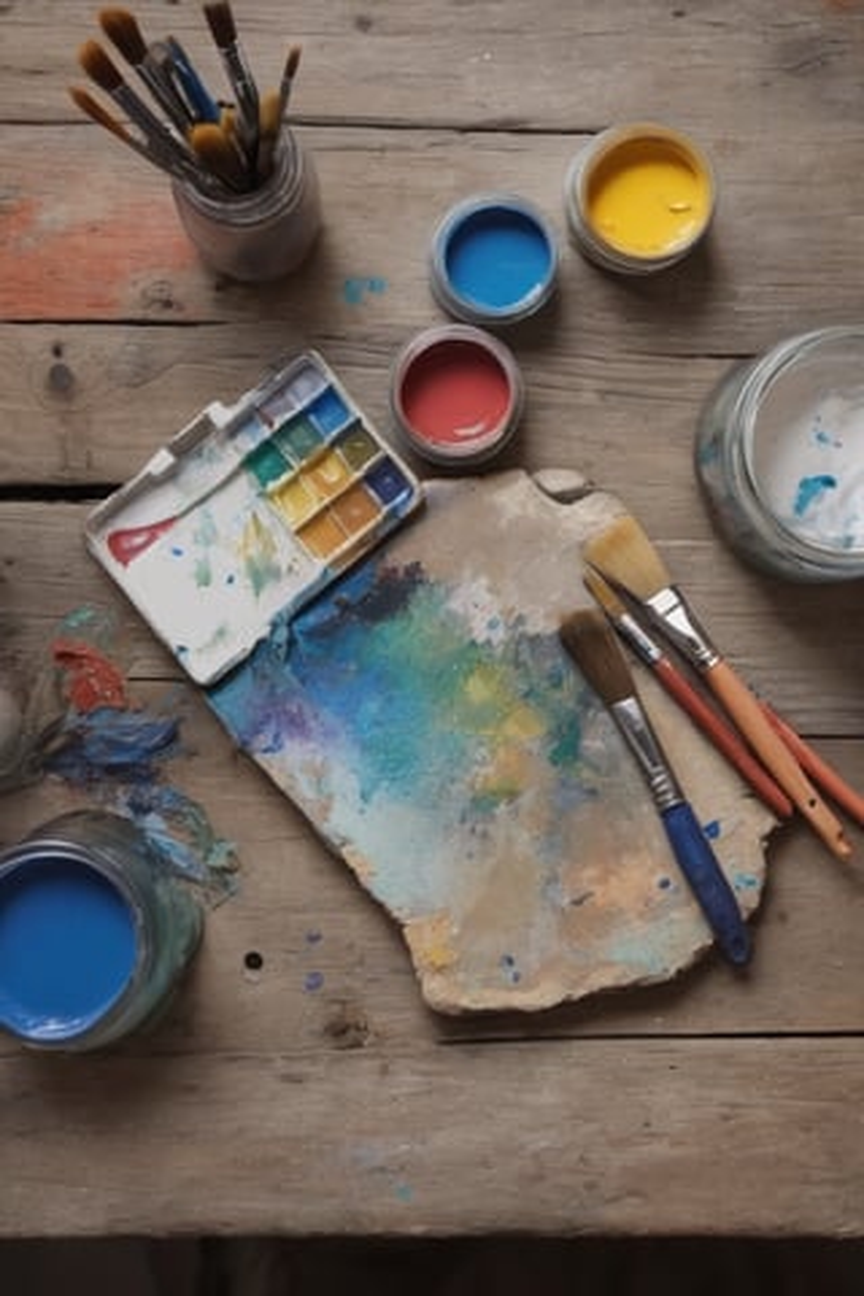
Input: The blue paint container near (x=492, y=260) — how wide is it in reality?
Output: Roughly 5.3 cm.
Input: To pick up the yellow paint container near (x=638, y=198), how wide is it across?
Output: Close to 5.8 cm.
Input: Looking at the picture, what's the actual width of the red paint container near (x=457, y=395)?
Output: Something like 5.3 cm.
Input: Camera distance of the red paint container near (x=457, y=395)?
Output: 79.9 cm or so.
